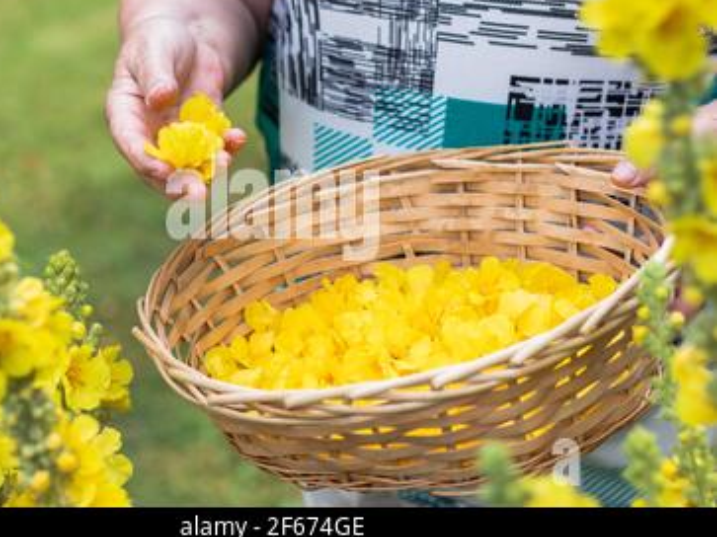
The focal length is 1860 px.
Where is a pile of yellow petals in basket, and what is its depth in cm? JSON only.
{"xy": [401, 324], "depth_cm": 145.3}
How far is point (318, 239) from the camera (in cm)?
157.9
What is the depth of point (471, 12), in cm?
151.5
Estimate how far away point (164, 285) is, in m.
1.486
